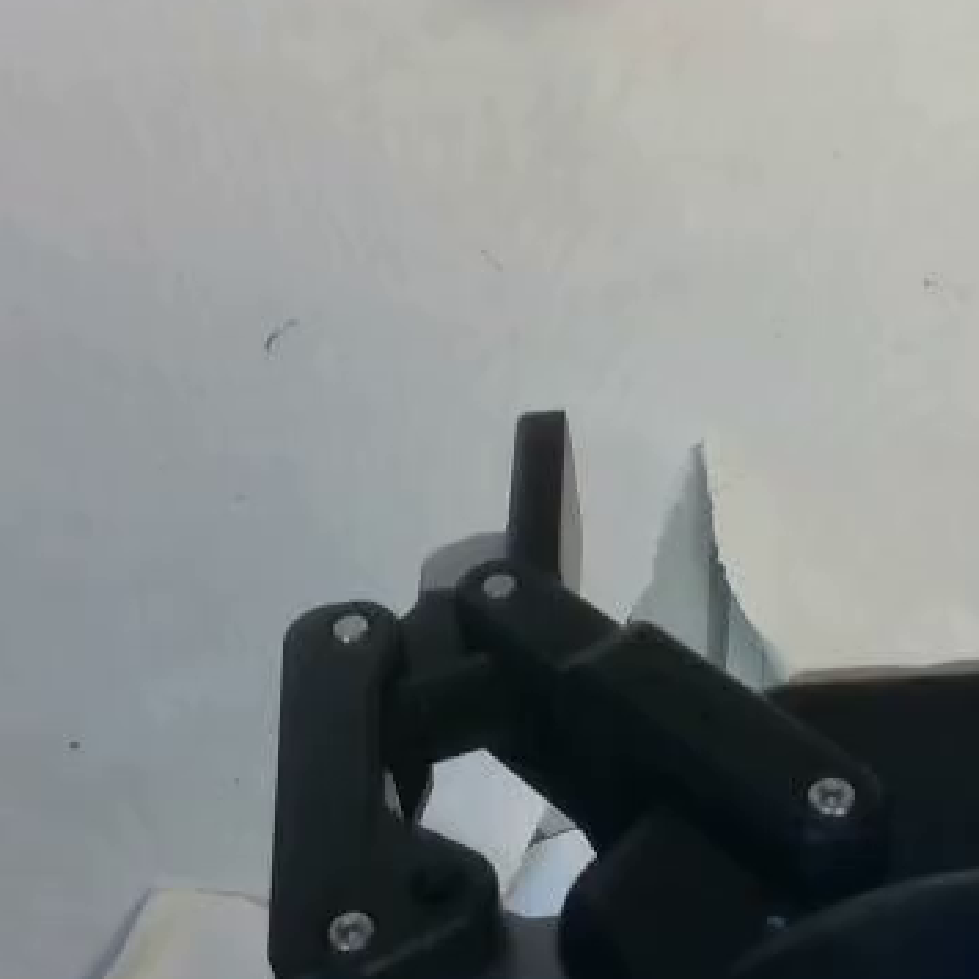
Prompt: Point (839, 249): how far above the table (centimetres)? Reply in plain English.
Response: It's 0.0 cm up.

